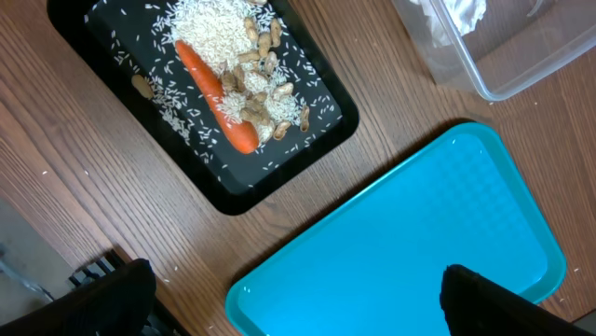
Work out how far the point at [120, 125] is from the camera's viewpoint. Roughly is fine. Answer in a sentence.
The z-distance from the camera to the point at [120, 125] is 13 inches.
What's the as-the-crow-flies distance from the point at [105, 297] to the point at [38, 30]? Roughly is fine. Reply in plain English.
Straight-line distance, the point at [105, 297] to the point at [38, 30]: 14 inches.
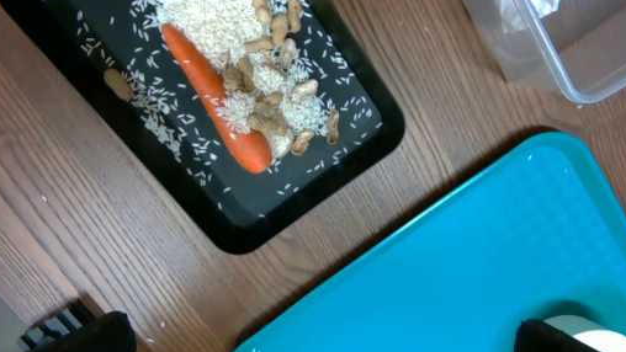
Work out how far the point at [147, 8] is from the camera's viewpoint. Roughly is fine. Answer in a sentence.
The z-distance from the camera to the point at [147, 8] is 13 inches.
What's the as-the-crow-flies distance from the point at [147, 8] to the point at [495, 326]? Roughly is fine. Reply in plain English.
Straight-line distance, the point at [147, 8] to the point at [495, 326]: 17 inches.
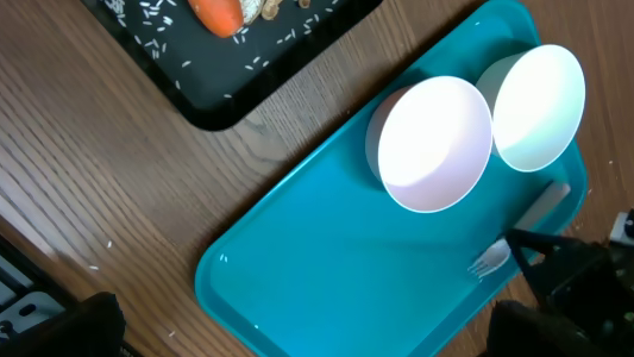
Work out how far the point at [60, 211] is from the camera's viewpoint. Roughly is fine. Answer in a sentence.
The z-distance from the camera to the point at [60, 211] is 11 inches.
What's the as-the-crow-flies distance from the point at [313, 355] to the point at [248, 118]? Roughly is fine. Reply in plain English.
Straight-line distance, the point at [313, 355] to the point at [248, 118]: 10 inches.
